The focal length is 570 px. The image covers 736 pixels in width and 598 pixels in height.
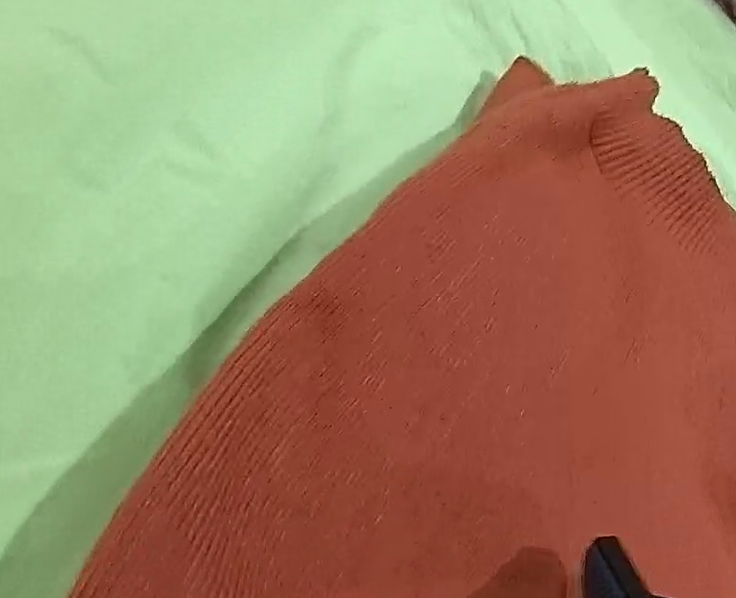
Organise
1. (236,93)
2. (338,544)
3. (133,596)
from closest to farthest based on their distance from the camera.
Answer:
(133,596)
(338,544)
(236,93)

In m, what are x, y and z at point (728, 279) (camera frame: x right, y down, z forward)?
(0.146, -0.013, 0.199)

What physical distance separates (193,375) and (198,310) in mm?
15

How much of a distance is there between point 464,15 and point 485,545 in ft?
0.65

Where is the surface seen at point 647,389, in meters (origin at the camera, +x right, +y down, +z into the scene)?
(0.083, 0.025, 0.154)

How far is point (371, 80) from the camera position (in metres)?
0.18

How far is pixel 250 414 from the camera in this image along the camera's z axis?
0.10m

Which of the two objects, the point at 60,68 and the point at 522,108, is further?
the point at 522,108

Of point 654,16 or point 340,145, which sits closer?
point 340,145

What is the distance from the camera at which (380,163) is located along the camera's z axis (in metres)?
0.17

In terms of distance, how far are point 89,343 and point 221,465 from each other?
0.139 ft

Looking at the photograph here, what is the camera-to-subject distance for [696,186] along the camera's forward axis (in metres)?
0.20

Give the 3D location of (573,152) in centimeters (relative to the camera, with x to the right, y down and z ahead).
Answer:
(6.7, -5.1, 17.9)

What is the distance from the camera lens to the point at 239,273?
134 mm

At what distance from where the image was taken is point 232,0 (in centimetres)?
16.6

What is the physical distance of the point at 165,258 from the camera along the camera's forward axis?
12.7 centimetres

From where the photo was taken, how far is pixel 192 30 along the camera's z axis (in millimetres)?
155

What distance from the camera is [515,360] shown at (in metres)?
0.14

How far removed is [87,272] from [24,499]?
0.166 feet

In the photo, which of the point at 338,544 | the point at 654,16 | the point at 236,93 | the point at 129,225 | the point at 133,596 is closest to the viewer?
the point at 133,596

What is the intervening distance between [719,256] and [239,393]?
19.5 cm

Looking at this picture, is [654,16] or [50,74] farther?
[654,16]

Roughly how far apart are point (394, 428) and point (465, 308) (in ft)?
0.11
